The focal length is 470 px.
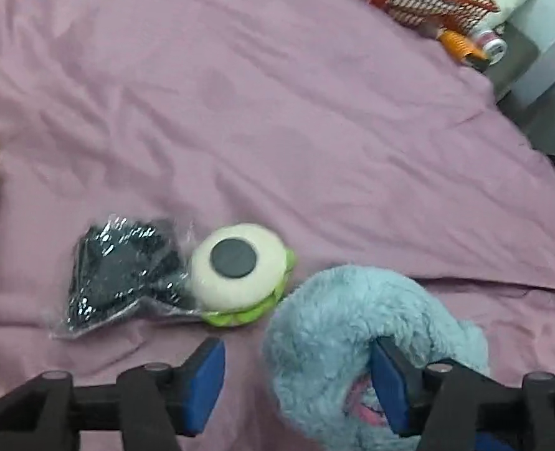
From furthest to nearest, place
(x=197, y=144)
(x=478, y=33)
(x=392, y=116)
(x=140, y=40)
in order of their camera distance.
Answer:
1. (x=478, y=33)
2. (x=392, y=116)
3. (x=140, y=40)
4. (x=197, y=144)

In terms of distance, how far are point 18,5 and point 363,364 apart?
395 mm

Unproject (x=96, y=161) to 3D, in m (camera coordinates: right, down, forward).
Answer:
(-0.112, -0.040, 0.270)

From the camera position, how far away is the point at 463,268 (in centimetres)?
30.5

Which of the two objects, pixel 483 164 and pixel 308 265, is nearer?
pixel 308 265

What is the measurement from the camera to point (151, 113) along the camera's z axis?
11.91 inches

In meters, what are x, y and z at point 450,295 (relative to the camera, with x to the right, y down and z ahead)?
(0.117, 0.047, 0.296)

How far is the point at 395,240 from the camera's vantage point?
0.30m

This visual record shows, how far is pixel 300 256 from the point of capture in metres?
0.26

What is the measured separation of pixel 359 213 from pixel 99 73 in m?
0.22

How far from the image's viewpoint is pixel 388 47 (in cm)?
45.8

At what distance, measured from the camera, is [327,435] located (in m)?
0.15

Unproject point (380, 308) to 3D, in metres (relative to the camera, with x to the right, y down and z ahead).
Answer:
(0.034, 0.028, 0.150)

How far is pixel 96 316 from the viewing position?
19.3cm

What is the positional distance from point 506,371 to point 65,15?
44.7cm

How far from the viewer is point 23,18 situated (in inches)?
12.68

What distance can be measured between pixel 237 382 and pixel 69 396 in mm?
146

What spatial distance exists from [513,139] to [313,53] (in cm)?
23.1

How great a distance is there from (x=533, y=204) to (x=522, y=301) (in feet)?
0.39

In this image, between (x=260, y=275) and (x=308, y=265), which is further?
(x=308, y=265)

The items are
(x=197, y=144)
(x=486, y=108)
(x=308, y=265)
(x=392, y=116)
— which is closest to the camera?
(x=308, y=265)

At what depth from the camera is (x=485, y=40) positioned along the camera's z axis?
57.4 cm

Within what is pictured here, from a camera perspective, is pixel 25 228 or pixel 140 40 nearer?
pixel 25 228
